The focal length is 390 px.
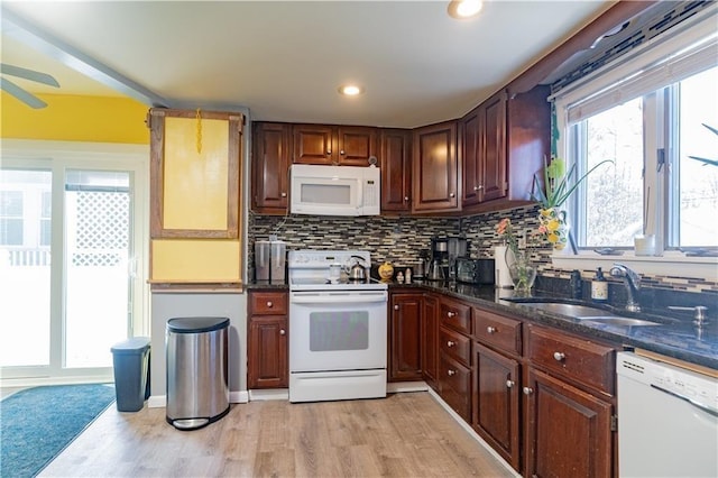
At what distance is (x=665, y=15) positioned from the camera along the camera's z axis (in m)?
1.75

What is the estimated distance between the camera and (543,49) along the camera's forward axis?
6.84 feet

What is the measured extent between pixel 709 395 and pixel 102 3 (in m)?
2.56

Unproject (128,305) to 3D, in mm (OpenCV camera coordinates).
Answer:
(-1992, 577, 3400)

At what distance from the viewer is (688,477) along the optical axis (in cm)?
107

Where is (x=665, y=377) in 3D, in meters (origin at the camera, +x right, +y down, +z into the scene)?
(0.88, 0.40, 1.12)

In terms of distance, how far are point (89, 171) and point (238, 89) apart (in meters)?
1.69

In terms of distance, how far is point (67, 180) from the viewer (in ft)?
10.9

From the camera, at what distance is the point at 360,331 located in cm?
303

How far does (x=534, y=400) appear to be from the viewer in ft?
5.76

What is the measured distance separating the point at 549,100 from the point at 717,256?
4.52 feet

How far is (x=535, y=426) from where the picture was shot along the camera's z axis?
5.74 feet

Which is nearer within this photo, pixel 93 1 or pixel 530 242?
pixel 93 1

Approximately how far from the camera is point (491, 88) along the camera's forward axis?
2.59 m

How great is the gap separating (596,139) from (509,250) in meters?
0.85

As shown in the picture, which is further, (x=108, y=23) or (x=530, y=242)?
(x=530, y=242)

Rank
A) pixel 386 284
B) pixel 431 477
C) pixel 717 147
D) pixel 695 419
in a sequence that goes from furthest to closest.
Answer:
pixel 386 284
pixel 431 477
pixel 717 147
pixel 695 419

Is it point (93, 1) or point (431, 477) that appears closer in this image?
point (93, 1)

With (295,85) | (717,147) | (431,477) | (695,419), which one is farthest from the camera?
(295,85)

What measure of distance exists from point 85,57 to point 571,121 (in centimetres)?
284

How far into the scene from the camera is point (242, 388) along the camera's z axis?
2971mm

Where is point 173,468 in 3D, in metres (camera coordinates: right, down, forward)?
(-0.97, 1.20, 2.07)

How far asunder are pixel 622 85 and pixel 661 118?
0.98 feet
